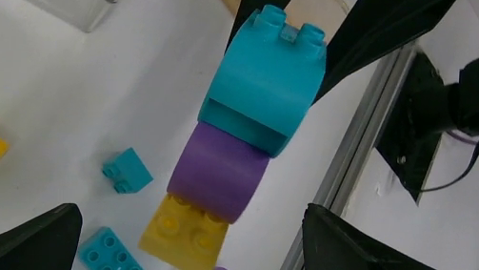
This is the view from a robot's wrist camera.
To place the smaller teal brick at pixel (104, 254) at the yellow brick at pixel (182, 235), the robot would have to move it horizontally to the right in the image.
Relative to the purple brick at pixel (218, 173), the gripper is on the left.
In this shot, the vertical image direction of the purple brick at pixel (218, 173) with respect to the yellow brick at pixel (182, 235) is up.
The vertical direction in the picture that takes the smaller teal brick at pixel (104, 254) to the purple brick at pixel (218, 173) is up.
